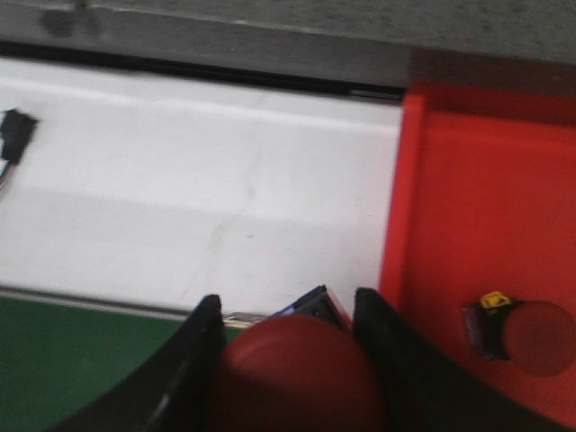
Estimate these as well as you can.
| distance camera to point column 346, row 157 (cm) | 34 |
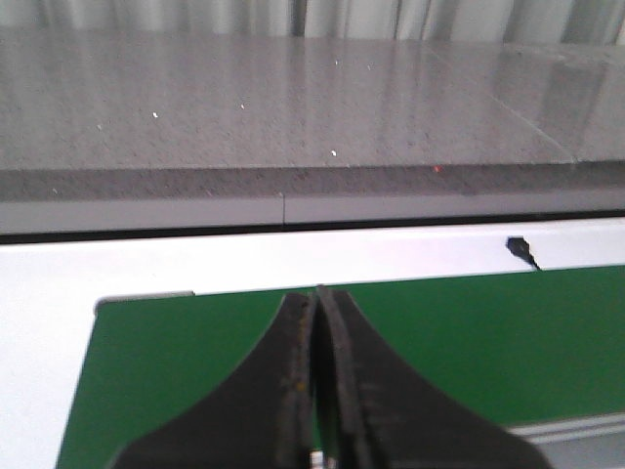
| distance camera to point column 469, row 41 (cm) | 118 |
